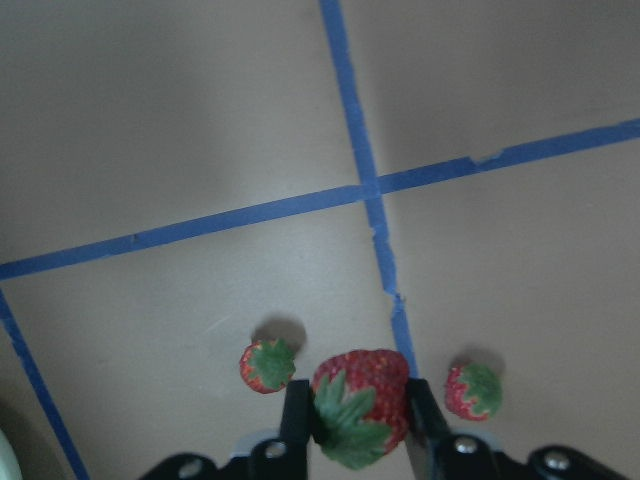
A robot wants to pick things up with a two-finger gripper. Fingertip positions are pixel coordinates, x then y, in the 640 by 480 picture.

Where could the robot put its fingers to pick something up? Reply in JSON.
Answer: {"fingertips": [[408, 379], [530, 385]]}

